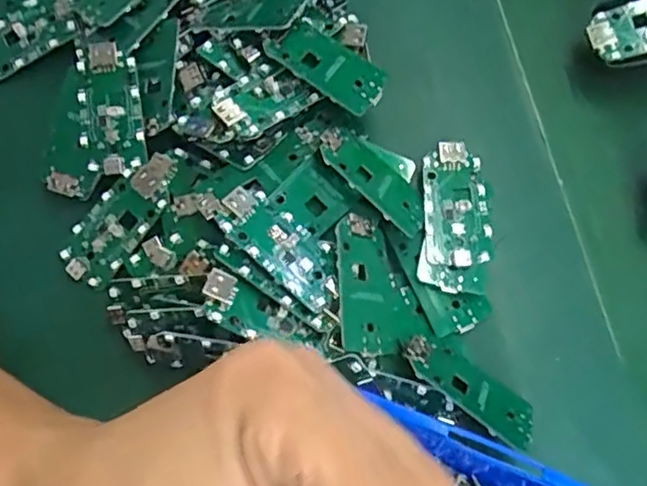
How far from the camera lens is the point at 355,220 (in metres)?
0.272

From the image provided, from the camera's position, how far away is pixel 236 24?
0.297 m

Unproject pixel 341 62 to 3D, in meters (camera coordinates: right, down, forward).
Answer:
(0.009, -0.088, 0.292)

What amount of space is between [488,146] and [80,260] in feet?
0.694

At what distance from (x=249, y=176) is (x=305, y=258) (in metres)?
0.052

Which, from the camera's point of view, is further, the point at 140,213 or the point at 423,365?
the point at 140,213

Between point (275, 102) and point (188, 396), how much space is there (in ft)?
0.570

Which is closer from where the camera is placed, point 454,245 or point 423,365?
point 423,365

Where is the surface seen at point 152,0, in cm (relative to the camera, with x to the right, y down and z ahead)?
(-9.0, -12.7, 31.4)

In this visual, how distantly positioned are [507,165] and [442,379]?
0.386ft

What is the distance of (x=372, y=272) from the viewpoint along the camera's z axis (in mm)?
271

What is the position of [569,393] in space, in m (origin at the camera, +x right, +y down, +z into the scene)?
(0.115, 0.070, 0.280)

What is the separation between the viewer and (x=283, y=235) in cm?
26.5

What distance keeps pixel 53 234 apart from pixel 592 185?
0.901 ft

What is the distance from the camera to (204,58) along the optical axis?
30.0cm

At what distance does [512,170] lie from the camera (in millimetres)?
304

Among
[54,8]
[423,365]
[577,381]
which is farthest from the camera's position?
[54,8]

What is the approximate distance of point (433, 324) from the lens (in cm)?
27.7

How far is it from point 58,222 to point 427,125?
192mm

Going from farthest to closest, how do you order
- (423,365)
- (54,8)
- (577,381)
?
1. (54,8)
2. (577,381)
3. (423,365)

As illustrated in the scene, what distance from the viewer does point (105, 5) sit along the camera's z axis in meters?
0.313

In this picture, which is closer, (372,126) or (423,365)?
(423,365)

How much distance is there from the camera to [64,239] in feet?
0.971
